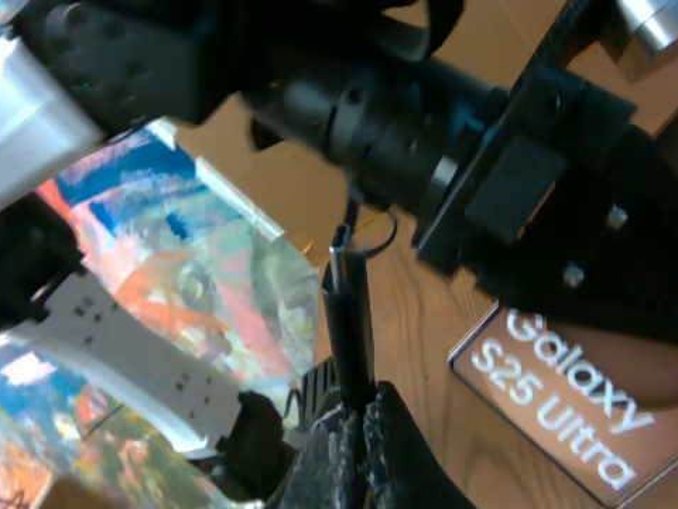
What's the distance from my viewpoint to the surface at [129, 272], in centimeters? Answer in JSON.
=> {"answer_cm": 103}
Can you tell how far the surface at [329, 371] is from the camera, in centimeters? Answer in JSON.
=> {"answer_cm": 65}
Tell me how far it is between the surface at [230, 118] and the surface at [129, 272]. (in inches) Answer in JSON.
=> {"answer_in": 17}
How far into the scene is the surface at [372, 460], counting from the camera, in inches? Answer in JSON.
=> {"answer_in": 3}
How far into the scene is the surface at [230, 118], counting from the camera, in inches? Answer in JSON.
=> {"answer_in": 34}
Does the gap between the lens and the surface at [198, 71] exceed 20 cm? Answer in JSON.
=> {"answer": false}
